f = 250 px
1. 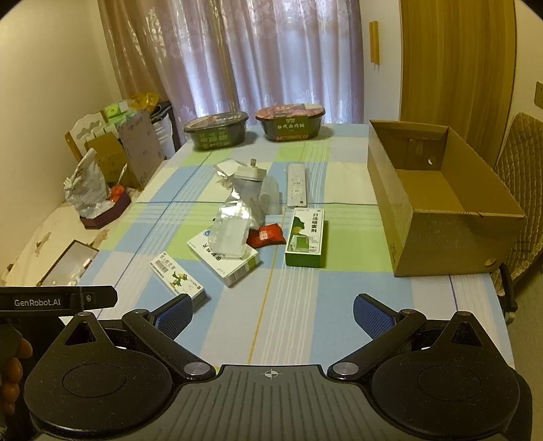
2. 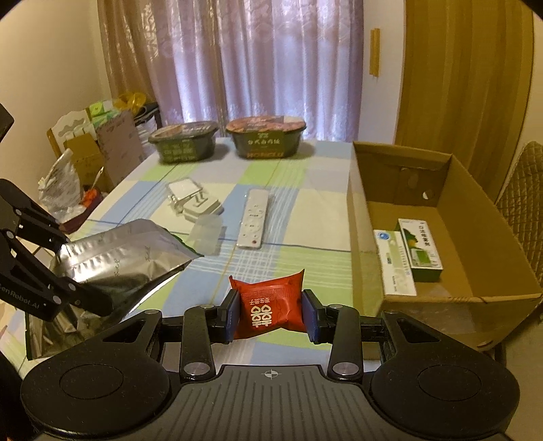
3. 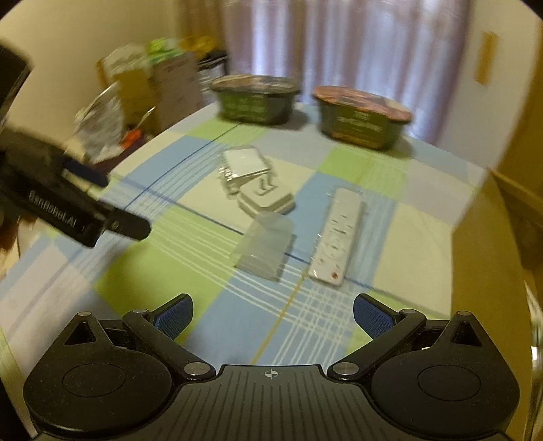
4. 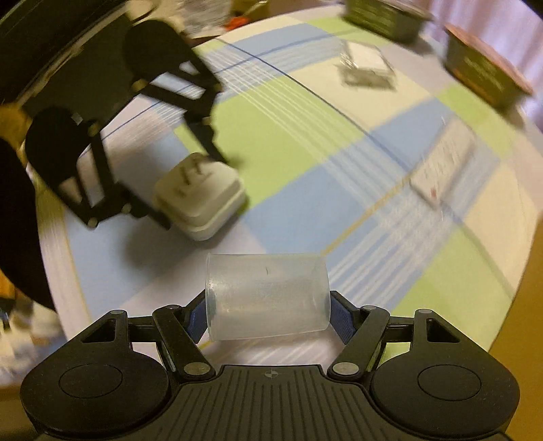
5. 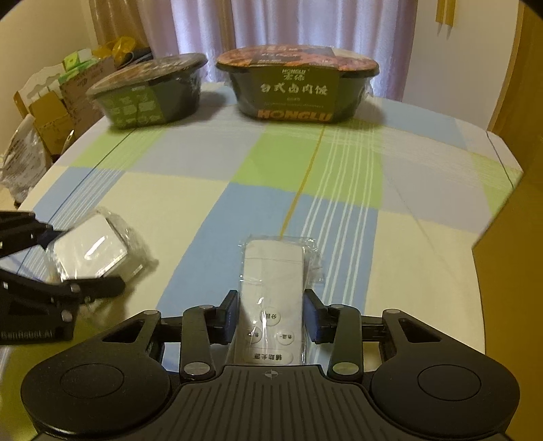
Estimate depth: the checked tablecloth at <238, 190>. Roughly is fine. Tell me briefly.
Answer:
23 cm from the camera.
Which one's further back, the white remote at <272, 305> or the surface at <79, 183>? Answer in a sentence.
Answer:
The surface at <79, 183> sits farther back.
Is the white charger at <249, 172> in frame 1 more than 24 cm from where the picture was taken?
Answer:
yes
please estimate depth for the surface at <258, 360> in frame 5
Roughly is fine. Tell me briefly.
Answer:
Maybe 11 cm.
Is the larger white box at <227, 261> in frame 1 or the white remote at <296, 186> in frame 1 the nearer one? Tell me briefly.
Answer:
the larger white box
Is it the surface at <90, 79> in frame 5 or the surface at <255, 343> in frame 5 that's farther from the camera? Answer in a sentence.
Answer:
I'd go with the surface at <90, 79> in frame 5.
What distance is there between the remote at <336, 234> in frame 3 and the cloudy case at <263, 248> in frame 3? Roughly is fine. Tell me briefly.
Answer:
Straight line: 9 cm.
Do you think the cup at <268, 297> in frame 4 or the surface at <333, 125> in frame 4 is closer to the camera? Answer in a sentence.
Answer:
The cup at <268, 297> in frame 4 is closer to the camera.
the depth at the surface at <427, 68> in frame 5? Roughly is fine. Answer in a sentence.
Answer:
It's roughly 80 cm from the lens.
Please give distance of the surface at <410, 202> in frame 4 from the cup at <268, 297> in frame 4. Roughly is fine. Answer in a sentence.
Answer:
It's about 17 cm.
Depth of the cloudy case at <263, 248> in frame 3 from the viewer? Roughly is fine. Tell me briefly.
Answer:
Estimated at 29 cm.
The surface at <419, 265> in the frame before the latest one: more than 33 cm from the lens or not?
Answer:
no
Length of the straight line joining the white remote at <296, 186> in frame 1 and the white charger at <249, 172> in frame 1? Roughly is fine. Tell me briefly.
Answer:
roughly 11 cm
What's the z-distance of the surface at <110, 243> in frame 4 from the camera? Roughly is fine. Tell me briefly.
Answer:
Estimated at 20 cm.
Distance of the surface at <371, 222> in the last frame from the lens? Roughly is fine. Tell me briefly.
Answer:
Close to 20 cm.
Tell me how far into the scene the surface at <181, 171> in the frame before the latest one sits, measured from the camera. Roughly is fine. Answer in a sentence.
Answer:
It's roughly 18 cm from the lens.
